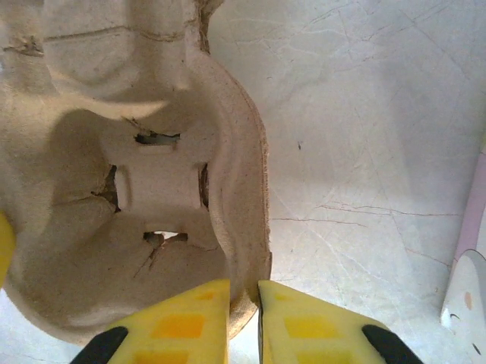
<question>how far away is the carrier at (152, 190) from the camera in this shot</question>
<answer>About 13.5cm.</answer>
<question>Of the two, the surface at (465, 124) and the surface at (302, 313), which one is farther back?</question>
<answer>The surface at (465, 124).</answer>
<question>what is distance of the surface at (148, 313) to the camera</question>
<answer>About 6.9cm.</answer>
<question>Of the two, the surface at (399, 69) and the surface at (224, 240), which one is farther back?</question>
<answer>The surface at (399, 69).</answer>
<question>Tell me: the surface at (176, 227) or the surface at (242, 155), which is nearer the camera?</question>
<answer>The surface at (242, 155).</answer>
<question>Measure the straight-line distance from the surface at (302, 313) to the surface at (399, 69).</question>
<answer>About 10.4cm.</answer>
